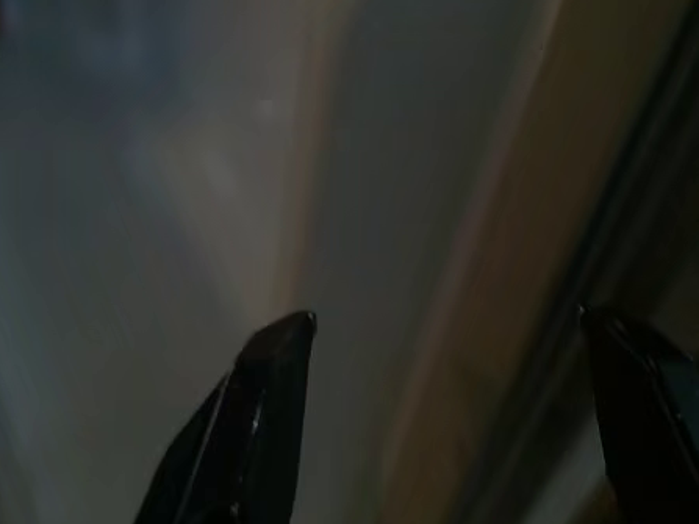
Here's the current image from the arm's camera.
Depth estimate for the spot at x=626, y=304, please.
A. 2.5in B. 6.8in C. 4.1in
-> C
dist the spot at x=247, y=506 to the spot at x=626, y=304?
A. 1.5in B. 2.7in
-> B
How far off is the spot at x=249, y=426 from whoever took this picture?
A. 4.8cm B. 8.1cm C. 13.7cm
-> B
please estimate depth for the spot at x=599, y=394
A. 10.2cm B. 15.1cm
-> A
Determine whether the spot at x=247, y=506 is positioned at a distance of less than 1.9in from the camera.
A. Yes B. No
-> B
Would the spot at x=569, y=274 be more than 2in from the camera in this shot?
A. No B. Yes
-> B
